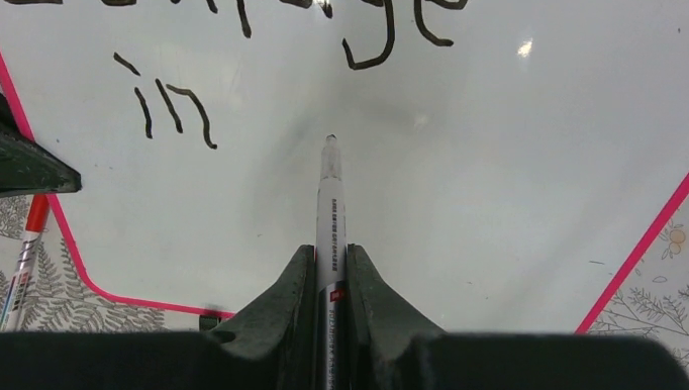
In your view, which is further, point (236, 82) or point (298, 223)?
point (298, 223)

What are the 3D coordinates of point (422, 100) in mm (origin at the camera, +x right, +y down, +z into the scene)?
(36, -44, 204)

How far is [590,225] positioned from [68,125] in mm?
287

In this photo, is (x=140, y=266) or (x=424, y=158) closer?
(x=424, y=158)

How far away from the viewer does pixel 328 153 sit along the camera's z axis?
0.182 meters

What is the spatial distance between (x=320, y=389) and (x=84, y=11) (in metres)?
0.191

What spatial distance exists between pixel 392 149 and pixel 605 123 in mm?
99

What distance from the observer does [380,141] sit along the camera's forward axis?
0.219 m

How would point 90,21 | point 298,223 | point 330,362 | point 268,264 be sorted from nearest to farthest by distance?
point 330,362 < point 90,21 < point 298,223 < point 268,264

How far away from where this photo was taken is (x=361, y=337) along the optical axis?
0.075 m

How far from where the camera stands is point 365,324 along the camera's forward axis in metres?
0.082

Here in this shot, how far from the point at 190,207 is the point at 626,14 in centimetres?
23.3

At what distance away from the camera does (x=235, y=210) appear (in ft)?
0.834

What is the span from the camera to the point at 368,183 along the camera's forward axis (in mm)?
234

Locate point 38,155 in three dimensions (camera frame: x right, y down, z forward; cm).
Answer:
(-16.9, -2.2, 23.5)

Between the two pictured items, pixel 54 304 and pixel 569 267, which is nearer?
pixel 569 267

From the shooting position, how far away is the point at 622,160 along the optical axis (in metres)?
0.215

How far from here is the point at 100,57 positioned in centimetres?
20.3

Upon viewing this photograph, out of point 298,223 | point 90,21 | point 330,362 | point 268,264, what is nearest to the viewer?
point 330,362

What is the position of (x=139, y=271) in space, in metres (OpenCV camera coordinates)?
(-0.140, 0.052, 0.294)

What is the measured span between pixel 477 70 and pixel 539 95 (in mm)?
32

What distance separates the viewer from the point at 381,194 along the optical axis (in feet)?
0.784

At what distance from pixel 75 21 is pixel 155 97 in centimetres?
4.6
